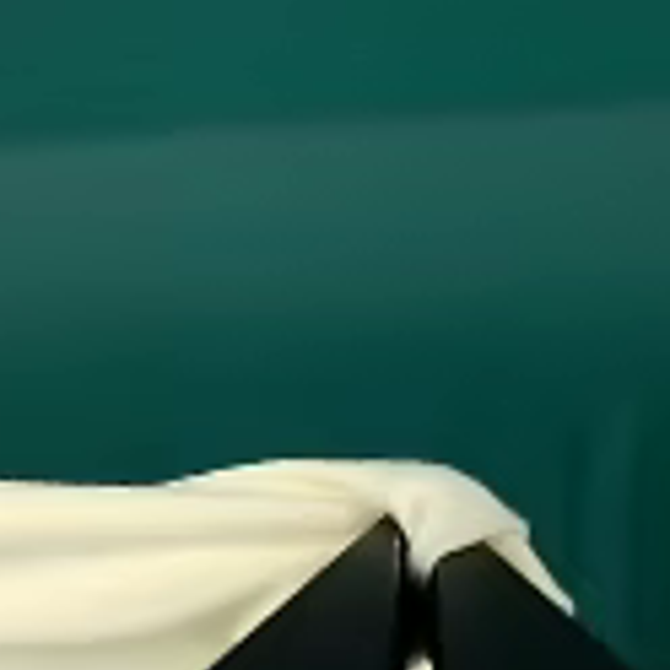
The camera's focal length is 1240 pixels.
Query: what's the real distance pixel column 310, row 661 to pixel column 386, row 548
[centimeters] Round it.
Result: 3 cm.
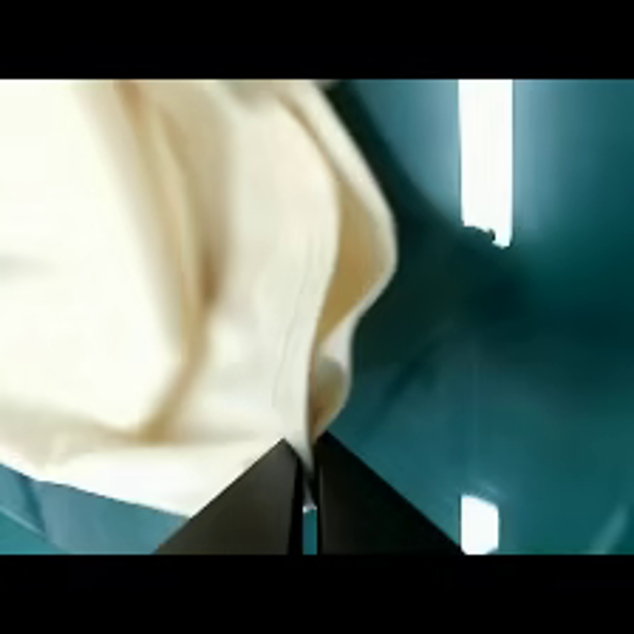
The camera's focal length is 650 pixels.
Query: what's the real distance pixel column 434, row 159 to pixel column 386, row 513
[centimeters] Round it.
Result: 11 cm.
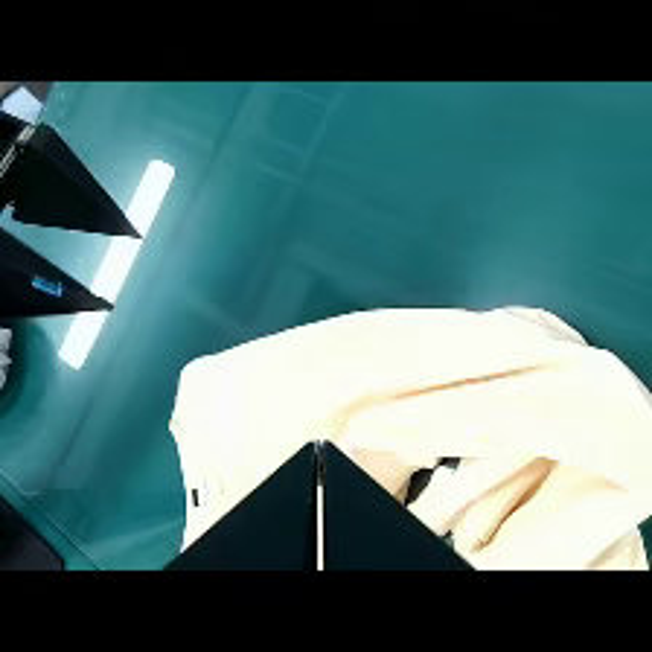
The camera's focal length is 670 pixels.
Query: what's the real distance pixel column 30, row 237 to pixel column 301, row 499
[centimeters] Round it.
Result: 81 cm.
